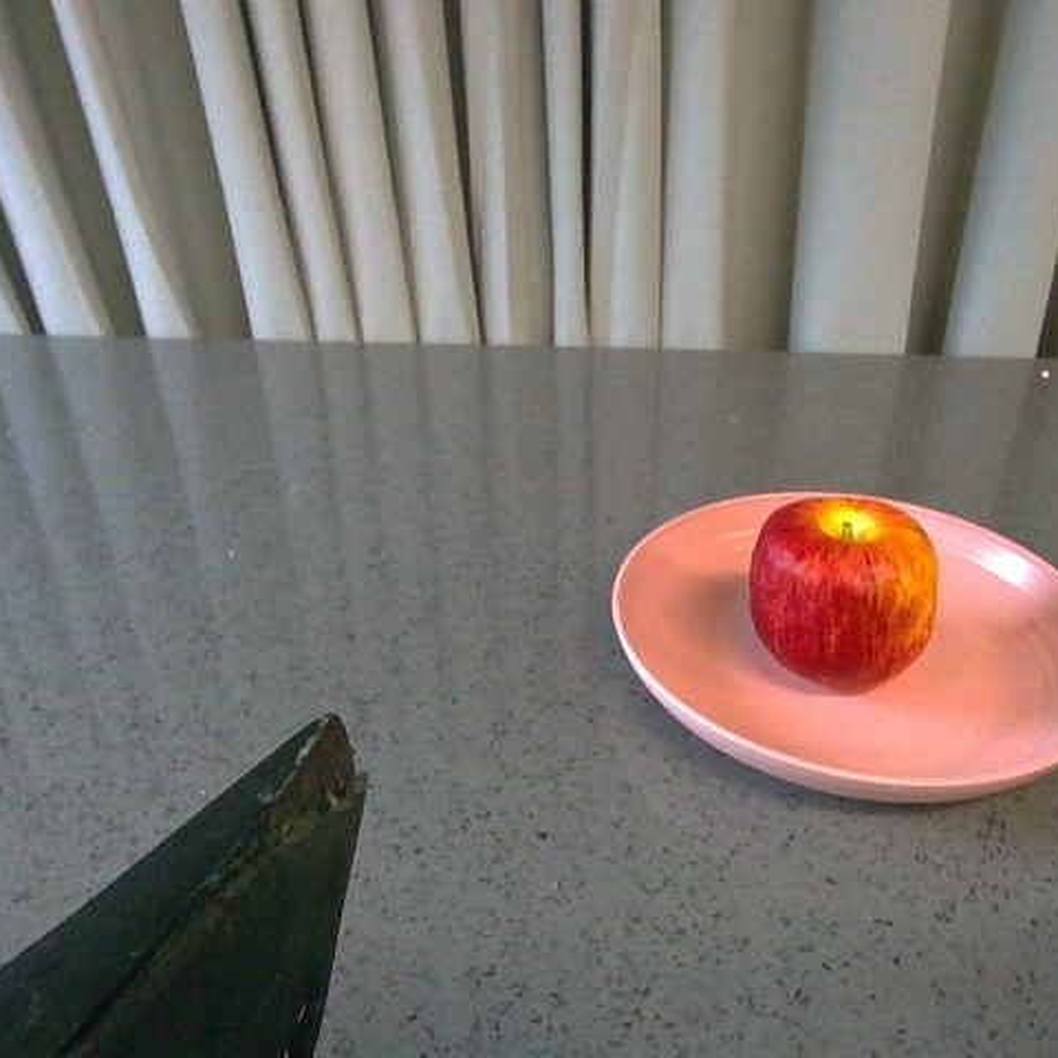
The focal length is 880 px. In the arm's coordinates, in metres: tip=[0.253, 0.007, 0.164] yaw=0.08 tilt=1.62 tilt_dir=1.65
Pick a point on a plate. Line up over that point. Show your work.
Plate: at (1003, 673)
Where the gripper would land: below the picture
Offset right in the picture ≈ 0.147 m
Offset up in the picture ≈ 0.204 m
Picture right, in the arm's axes = (cos(yaw), sin(yaw)) = (cos(0.08), sin(0.08)) = (0.997, 0.080)
Picture up, in the arm's axes = (-sin(yaw), cos(yaw)) = (-0.080, 0.997)
Move = offset right × picture right + offset up × picture up = 0.147 × (0.997, 0.080) + 0.204 × (-0.080, 0.997) = (0.130, 0.215) m
Target = tip + move = (0.253, 0.007) + (0.130, 0.215) = (0.383, 0.222) m
Length of the move = √(0.130² + 0.215²) = 0.251 m
Lined up to begin with (within 0.02 m)? 0.251 ≥ 0.02, so no
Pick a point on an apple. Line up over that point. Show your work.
Apple: at (847, 591)
Where the gripper would land: below the picture
Offset right in the picture ≈ 0.071 m
Offset up in the picture ≈ 0.179 m
Picture right, in the arm's axes = (cos(yaw), sin(yaw)) = (cos(0.08), sin(0.08)) = (0.997, 0.080)
Picture up, in the arm's axes = (-sin(yaw), cos(yaw)) = (-0.080, 0.997)
Move = offset right × picture right + offset up × picture up = 0.071 × (0.997, 0.080) + 0.179 × (-0.080, 0.997) = (0.056, 0.184) m
Target = tip + move = (0.253, 0.007) + (0.056, 0.184) = (0.309, 0.191) m
Length of the move = √(0.056² + 0.184²) = 0.192 m
Lined up to begin with (within 0.02 m)? 0.192 ≥ 0.02, so no
